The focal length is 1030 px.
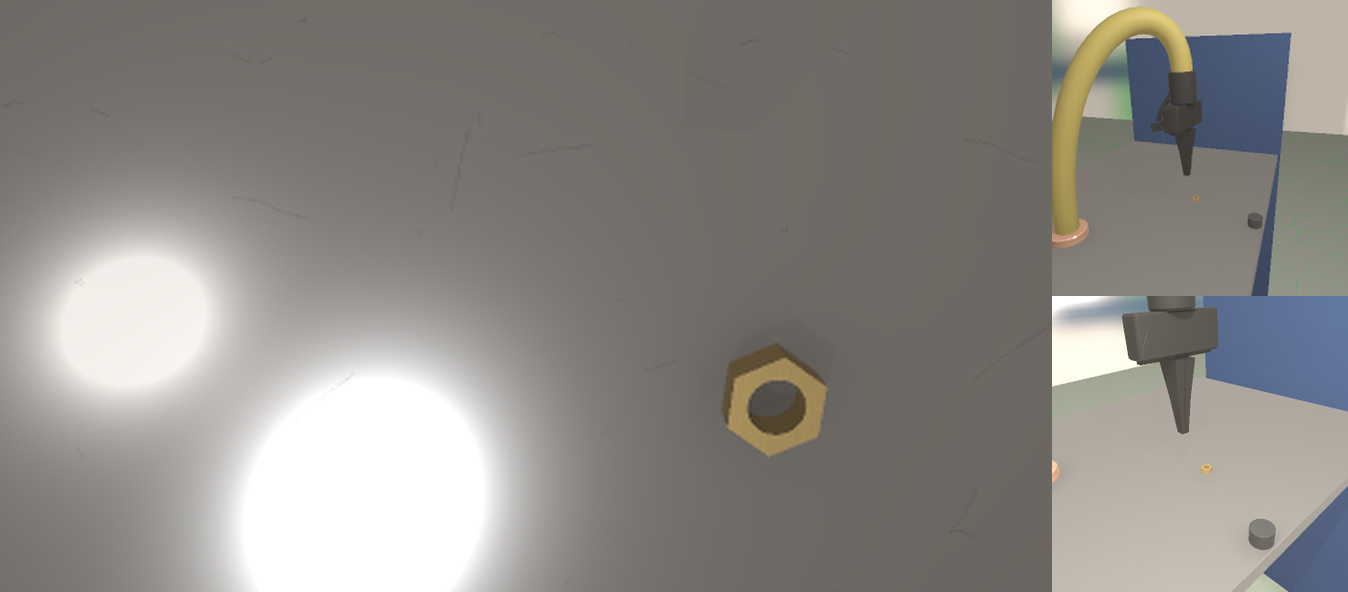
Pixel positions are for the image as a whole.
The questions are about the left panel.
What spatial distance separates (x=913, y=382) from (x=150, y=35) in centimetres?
17.5

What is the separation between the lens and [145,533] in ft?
0.789

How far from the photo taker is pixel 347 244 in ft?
0.722

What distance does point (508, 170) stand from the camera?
214mm

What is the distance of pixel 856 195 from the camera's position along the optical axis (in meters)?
0.211

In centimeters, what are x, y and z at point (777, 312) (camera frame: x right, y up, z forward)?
(5.4, -0.3, 21.9)

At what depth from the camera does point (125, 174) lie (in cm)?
21.9

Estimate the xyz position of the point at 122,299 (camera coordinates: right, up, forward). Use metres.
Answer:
(-0.087, -0.001, 0.226)

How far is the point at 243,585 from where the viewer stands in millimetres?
243

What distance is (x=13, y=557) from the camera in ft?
0.800

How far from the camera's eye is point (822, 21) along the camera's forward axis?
0.666 feet
